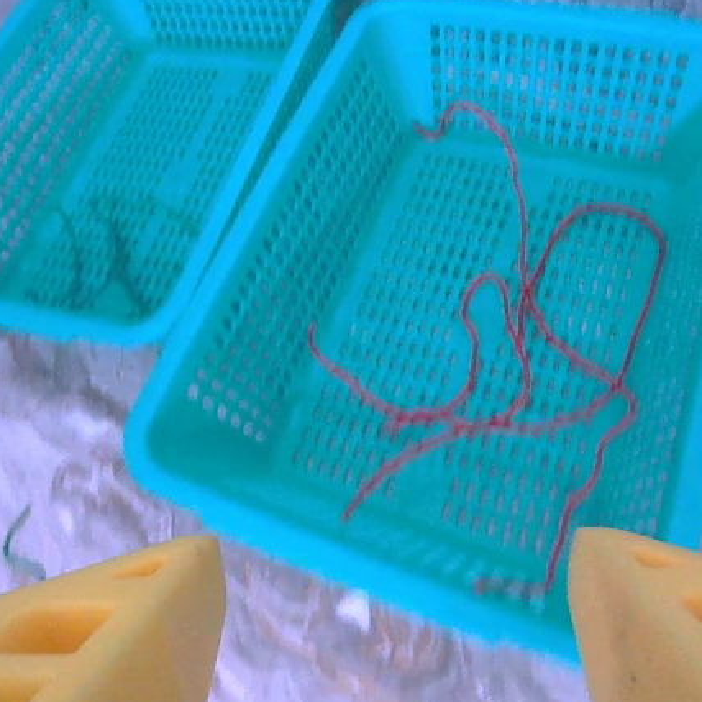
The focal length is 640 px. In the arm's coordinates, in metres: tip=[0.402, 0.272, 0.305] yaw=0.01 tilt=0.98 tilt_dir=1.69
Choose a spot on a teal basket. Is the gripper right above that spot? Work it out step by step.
Teal basket: pixel (363, 233)
Spot straight below the gripper: (477, 642)
Offset right in the picture ≈ -0.062 m
Offset up in the picture ≈ 0.266 m
Picture right, in the arm's axes = (cos(yaw), sin(yaw)) = (cos(0.01), sin(0.01)) = (1.000, 0.010)
Picture up, in the arm's axes = (-sin(yaw), cos(yaw)) = (-0.010, 1.000)
Move = offset right × picture right + offset up × picture up = -0.062 × (1.000, 0.010) + 0.266 × (-0.010, 1.000) = (-0.065, 0.265) m
Target = tip + move = (0.402, 0.272) + (-0.065, 0.265) = (0.337, 0.537) m
Distance to move = √((-0.065)² + 0.265²) = 0.273 m
Lined up (within 0.02 m)? 0.273 ≥ 0.02, so no
